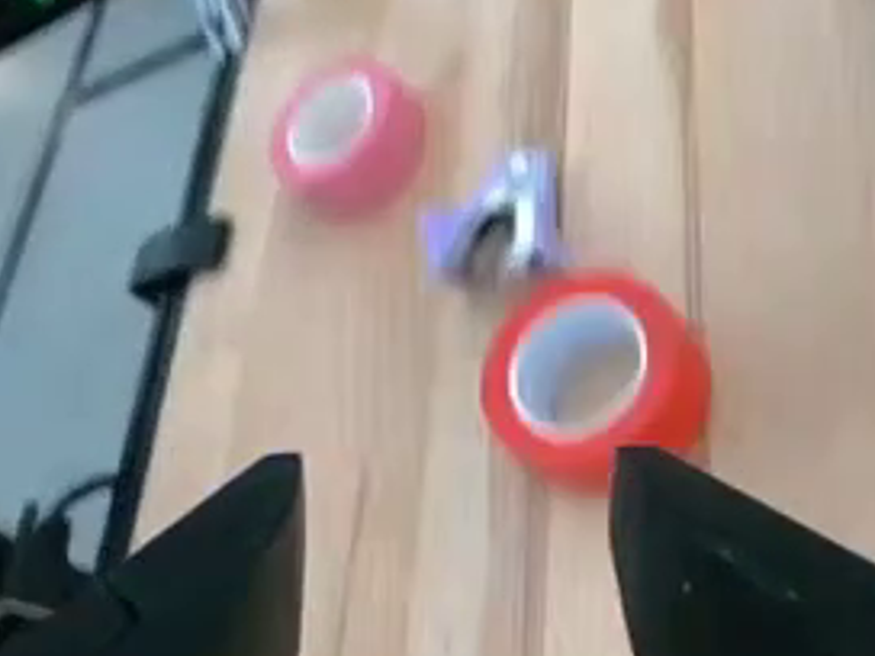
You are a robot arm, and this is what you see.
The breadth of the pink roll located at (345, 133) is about 60 mm.
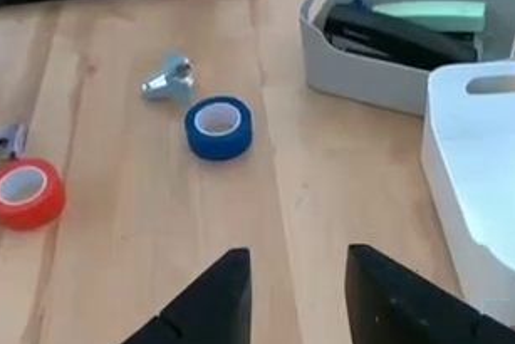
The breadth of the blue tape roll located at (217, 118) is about 60 mm.
